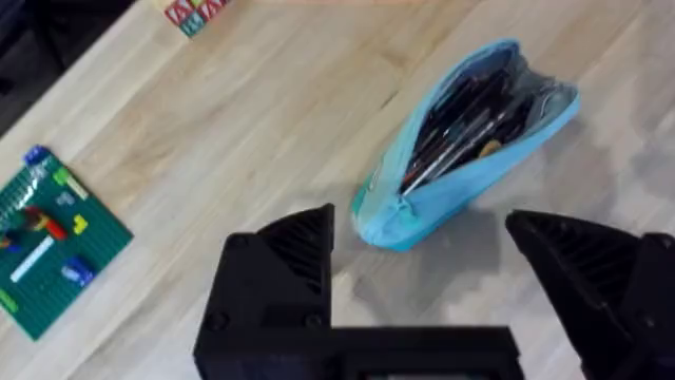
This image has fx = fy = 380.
What distance is the green brick baseplate at (93, 245) from the camera at? 43.2 cm
Which object, point (72, 38) or point (176, 226), has more distance to the camera? point (72, 38)
Tell me whether point (533, 337) is closer to the camera than point (473, 170). True or false? false
Can you measure the green brick baseplate at (93, 245) to point (176, 226)? 9.7 cm
Report the point-to-point distance between point (302, 206) and point (533, 337). 27.0 cm
What is the depth value of point (428, 257)? 40.3 cm
the depth at point (302, 206)? 42.1 cm
Checking: how far is point (17, 356) from my camera right now? 42.8 cm
